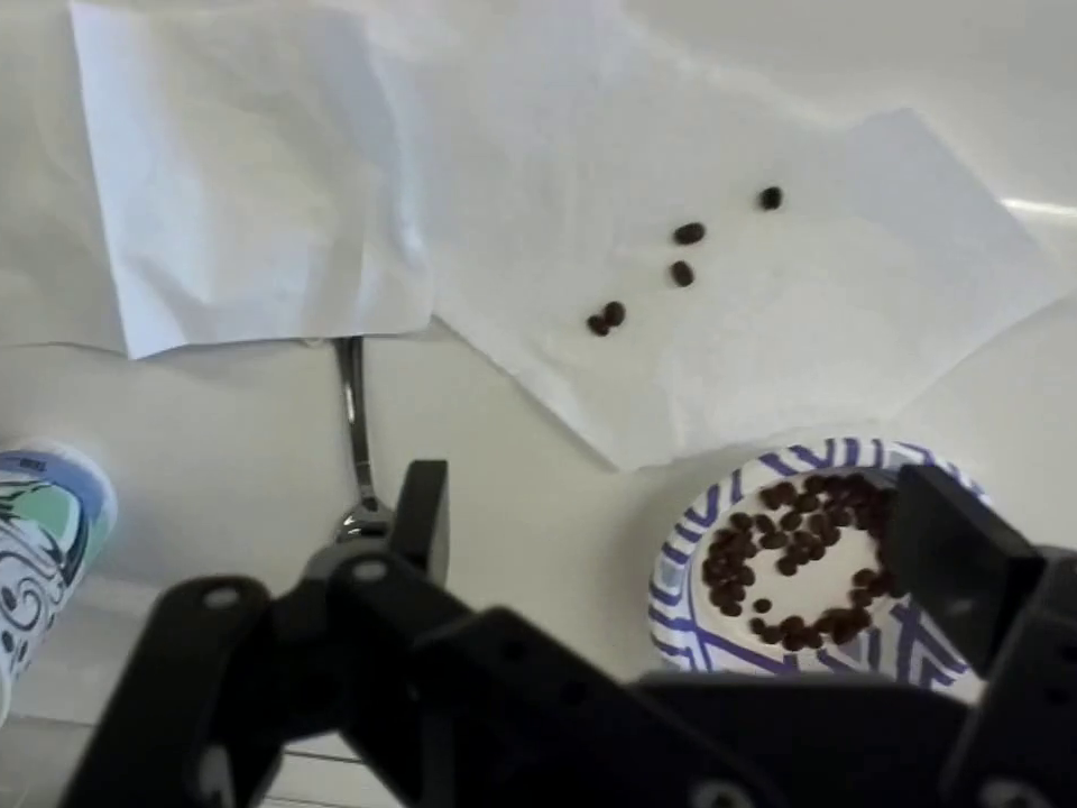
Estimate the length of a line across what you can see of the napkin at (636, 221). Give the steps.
Actual size ≈ 20.2 cm
Edges: (424, 266), (951, 156)
Apparent size = sqrt((951 - 424)^2 + (266 - 156)^2) = 538 px
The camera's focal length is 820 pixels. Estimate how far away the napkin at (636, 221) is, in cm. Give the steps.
Distance = focal length * actual size / apparent size = 820 * 20.2 / 538 = 30.8 cm
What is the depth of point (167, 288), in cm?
32.5
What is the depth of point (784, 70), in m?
0.297
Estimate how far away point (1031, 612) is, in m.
0.100
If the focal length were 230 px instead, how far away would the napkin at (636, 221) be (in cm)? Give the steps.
Distance = focal length * actual size / apparent size = 230 * 20.2 / 538 = 8.6 cm
